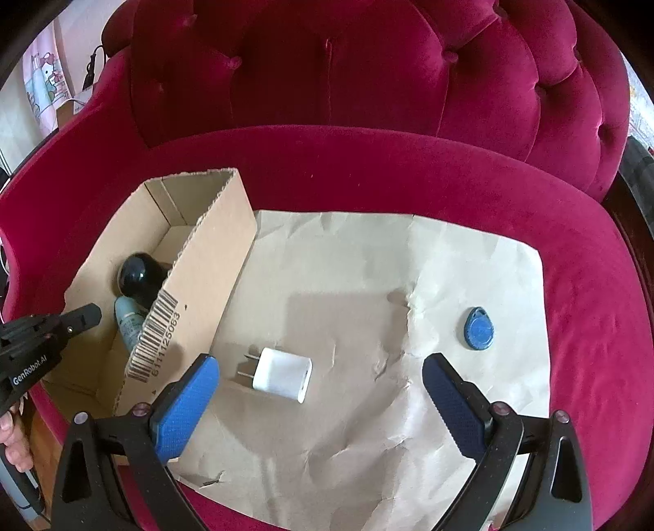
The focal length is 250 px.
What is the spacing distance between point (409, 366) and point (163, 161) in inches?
18.45

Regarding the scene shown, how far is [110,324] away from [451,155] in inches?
17.17

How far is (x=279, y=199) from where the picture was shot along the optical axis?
0.788ft

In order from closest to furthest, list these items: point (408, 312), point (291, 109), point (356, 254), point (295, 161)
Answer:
point (408, 312) < point (356, 254) < point (295, 161) < point (291, 109)

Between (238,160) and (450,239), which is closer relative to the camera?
(450,239)

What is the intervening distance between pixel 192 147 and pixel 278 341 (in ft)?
1.259

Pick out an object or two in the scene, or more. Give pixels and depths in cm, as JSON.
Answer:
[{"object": "cardboard box", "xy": [213, 262], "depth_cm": 15.5}, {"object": "white charger", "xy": [282, 374], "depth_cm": 13.6}]

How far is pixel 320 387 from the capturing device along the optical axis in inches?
6.02

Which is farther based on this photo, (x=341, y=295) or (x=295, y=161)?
(x=295, y=161)

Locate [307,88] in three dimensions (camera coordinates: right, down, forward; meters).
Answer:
(-0.025, -0.309, 0.308)

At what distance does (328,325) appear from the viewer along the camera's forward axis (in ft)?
0.569

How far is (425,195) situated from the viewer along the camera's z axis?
0.763 ft

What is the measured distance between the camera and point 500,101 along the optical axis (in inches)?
9.44

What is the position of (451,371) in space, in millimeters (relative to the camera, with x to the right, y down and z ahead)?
(51, 35, 87)

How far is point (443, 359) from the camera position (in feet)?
0.314

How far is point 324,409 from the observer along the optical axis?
0.476 feet

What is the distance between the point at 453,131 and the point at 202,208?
38.0 centimetres

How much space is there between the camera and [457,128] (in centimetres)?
30.3
